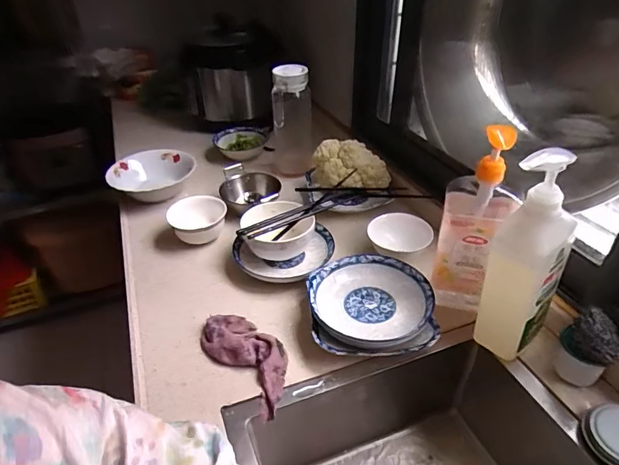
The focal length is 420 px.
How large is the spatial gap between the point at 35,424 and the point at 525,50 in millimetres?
1301

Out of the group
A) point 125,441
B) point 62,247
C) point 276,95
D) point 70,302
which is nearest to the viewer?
point 125,441

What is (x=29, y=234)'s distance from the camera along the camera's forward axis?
144.3 centimetres

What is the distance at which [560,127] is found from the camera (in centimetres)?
108.7

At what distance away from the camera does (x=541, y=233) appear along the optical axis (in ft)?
1.577

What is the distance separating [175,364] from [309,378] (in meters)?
0.194

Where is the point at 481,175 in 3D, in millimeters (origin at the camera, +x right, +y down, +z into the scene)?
(219, -72, 554)

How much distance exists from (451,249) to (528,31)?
814 millimetres

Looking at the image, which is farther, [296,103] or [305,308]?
[296,103]

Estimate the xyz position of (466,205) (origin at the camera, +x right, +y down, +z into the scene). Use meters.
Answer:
(0.219, -0.036, 0.605)

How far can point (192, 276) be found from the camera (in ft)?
2.449

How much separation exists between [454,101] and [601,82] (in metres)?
0.641

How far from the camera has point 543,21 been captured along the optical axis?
1.117 metres

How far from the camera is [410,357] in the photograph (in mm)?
597

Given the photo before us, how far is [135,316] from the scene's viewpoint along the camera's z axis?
66.0 centimetres

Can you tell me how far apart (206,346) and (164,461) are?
0.330 m

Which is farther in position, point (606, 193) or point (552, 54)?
point (552, 54)

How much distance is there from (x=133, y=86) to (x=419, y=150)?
0.970m

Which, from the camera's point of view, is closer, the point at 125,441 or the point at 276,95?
the point at 125,441

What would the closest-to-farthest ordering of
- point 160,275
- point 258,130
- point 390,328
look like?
point 390,328, point 160,275, point 258,130

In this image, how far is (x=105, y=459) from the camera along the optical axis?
269 mm

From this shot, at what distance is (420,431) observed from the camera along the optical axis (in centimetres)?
69.8

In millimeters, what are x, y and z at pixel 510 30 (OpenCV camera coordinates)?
(498, -500, 1096)
